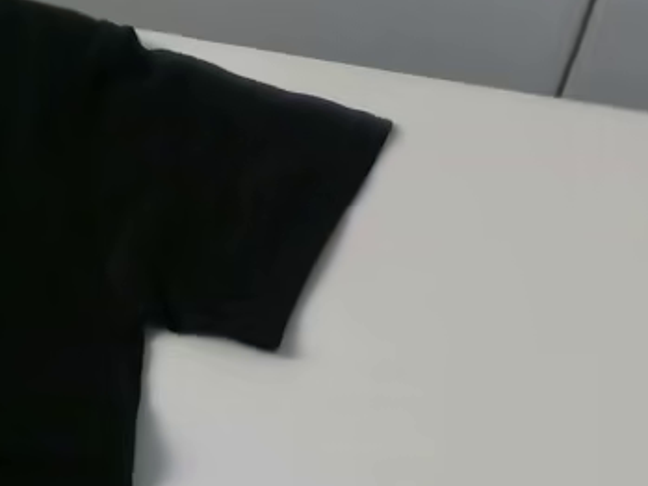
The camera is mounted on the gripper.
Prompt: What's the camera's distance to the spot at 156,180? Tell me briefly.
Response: The camera sees the spot at 156,180 at a depth of 58.8 centimeters.

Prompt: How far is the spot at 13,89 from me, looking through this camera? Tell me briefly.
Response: Seen from the camera, the spot at 13,89 lies at a depth of 61.3 centimeters.

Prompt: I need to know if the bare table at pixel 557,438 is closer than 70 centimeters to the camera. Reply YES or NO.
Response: YES

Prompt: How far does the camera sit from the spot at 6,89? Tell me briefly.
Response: Relative to the camera, the spot at 6,89 sits at a depth of 61.3 centimeters.

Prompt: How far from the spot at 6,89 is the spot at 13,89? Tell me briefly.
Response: Taking depth into account, the spot at 13,89 and the spot at 6,89 are 0.4 centimeters apart.

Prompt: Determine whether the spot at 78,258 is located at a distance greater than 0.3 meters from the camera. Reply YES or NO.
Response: YES

